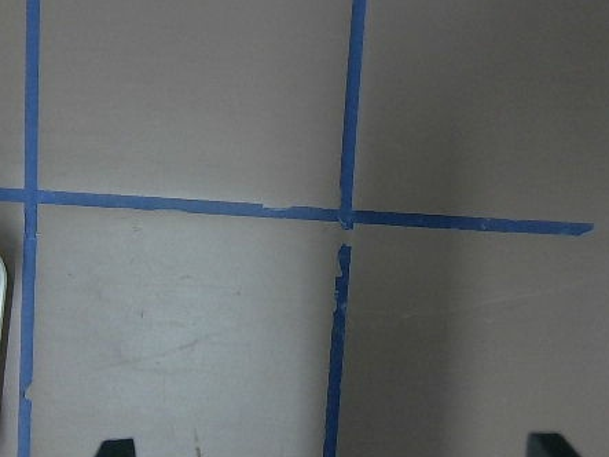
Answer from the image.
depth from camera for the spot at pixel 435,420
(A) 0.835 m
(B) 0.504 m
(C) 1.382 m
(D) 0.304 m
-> (B) 0.504 m
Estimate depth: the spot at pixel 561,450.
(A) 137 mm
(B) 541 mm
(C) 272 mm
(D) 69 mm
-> (A) 137 mm
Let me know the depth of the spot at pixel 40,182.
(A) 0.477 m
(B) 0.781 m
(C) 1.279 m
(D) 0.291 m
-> (A) 0.477 m
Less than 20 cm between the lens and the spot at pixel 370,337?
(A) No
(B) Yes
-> (A) No
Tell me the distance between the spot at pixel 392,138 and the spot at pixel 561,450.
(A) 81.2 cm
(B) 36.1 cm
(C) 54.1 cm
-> (B) 36.1 cm
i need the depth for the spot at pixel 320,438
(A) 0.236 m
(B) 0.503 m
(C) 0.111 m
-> (B) 0.503 m
